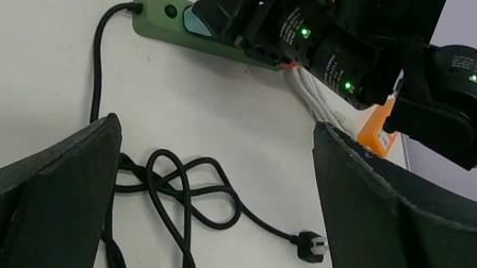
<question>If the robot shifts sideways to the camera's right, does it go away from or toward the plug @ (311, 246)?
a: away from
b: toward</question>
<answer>b: toward</answer>
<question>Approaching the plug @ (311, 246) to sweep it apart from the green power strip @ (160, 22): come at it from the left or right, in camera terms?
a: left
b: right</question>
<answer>a: left</answer>
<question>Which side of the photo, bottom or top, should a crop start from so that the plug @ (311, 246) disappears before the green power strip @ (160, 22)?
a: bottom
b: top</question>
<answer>a: bottom</answer>
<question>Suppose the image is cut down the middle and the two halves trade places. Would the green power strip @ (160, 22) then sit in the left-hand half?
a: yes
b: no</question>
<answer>b: no</answer>
